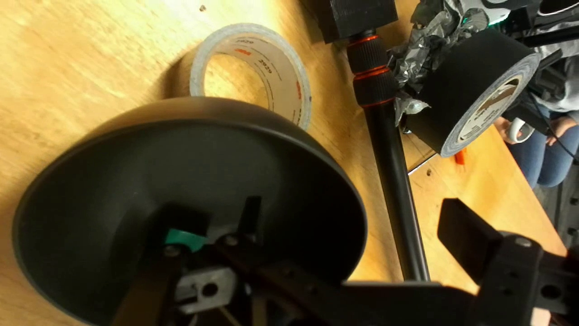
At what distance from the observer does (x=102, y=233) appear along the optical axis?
199 mm

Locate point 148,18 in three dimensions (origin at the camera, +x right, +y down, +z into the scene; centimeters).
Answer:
(-9.8, -10.0, 22.7)

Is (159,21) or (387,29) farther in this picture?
(387,29)

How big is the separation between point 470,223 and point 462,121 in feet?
0.67

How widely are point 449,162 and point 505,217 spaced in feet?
0.61

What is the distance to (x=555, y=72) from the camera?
63.1 centimetres

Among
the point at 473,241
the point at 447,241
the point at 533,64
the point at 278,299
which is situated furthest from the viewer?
the point at 533,64

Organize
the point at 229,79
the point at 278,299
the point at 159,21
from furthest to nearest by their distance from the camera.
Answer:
the point at 229,79 → the point at 159,21 → the point at 278,299

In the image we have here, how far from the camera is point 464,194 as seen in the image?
1.525 ft

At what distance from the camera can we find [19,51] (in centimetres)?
19.1

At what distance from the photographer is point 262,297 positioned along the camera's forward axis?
0.308 feet

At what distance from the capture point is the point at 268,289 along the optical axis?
0.292 feet

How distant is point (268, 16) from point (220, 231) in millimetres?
180

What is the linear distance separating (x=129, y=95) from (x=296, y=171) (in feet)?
0.41

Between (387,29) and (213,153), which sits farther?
(387,29)

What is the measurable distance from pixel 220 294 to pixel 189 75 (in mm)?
134

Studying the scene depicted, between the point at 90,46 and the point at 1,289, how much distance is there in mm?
153

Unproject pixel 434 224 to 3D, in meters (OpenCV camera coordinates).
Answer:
(0.184, 0.077, 0.428)

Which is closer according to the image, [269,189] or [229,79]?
[269,189]

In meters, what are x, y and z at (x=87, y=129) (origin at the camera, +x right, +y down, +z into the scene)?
(-0.129, -0.022, 0.210)

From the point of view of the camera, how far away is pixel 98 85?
21.3cm

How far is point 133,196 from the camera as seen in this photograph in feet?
0.70

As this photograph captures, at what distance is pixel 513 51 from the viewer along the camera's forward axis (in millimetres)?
293
